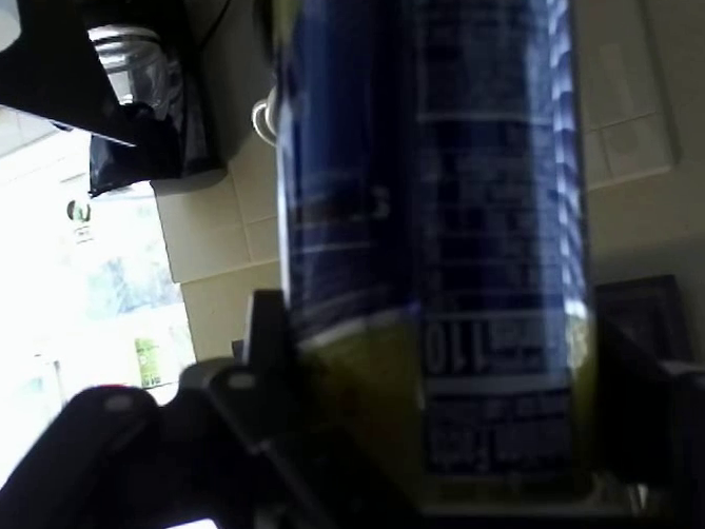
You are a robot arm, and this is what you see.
- Of the spot at (612, 246) and the spot at (196, 141), which one is farther from the camera?
- The spot at (196, 141)
- For the spot at (615, 232) and the spot at (441, 455), whose distance to the camera is larger?
- The spot at (615, 232)
- Give me the depth of the spot at (65, 158). No need to be exact.
- 134 cm
- Depth to the spot at (456, 31), please. No need to be exact.
- 12 cm
- How far is the spot at (540, 467) located from the spot at (196, 141)? No need to be exact.
- 86 cm
